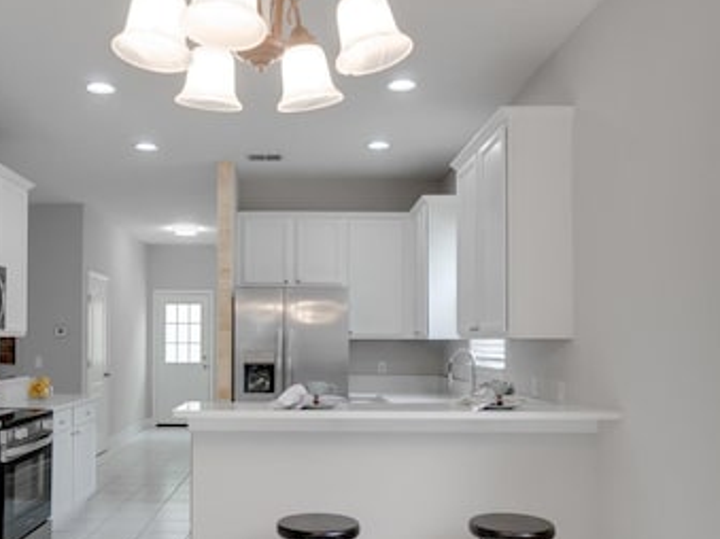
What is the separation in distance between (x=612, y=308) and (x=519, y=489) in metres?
0.91

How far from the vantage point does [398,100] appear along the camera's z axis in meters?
4.71

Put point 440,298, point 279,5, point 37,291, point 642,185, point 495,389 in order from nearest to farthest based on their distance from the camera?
point 279,5, point 642,185, point 495,389, point 440,298, point 37,291

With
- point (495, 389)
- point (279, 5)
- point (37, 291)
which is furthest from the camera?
point (37, 291)

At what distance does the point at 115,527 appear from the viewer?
207 inches

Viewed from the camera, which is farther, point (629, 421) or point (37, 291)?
point (37, 291)

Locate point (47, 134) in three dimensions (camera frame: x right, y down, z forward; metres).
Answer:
(-2.22, -0.95, 5.22)

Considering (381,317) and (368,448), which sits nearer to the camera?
(368,448)

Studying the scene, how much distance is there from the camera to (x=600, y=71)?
349 cm

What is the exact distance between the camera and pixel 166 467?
7.85 metres

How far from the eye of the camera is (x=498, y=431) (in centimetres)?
340

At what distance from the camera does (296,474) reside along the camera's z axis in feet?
10.9

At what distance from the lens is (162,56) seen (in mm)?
1894

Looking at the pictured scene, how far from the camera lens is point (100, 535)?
5005mm

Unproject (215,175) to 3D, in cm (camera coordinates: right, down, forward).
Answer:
(-128, -82, 659)

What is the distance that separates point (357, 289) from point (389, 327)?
17.1 inches

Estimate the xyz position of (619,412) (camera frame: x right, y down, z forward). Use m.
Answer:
(1.07, 0.61, 3.18)

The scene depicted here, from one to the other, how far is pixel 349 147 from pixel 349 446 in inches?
117

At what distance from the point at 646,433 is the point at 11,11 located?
3.25m

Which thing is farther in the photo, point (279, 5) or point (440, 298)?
point (440, 298)

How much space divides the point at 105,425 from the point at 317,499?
6258mm

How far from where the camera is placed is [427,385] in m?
6.81

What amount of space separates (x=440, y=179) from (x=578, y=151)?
320 cm
